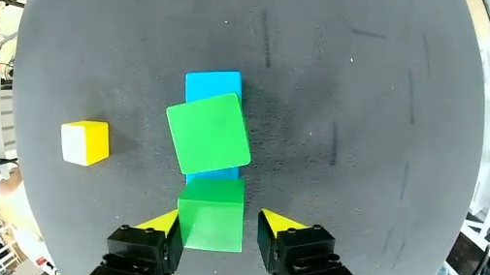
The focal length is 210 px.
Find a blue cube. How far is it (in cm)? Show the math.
Pixel: (206, 84)
Edges: (185, 87), (240, 85)
Apparent size = √((240 - 185)² + (87 - 85)²) = 55 px
Real size ≈ 3.0 cm
Depth = focal length · real size / apparent size = 210 · 3.0 / 55 = 11.5 cm
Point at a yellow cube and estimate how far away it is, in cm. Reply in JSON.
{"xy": [82, 137], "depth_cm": 12.0}
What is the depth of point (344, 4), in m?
0.113
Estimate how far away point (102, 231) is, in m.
0.170
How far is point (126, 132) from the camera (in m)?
0.147
